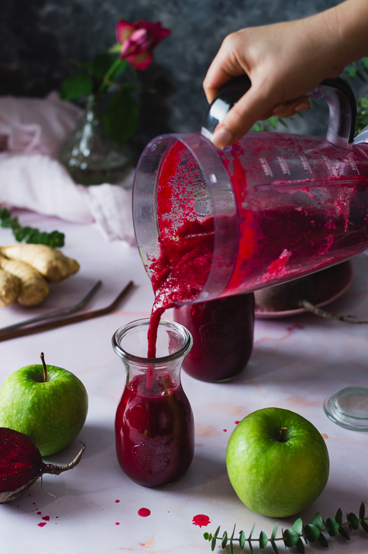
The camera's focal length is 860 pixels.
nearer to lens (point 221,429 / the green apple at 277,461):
The green apple at 277,461.
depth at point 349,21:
23.5 inches.
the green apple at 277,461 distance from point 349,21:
12.0 inches.
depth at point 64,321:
32.8 inches.
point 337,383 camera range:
29.0 inches.
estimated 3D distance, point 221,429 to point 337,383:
4.8 inches.
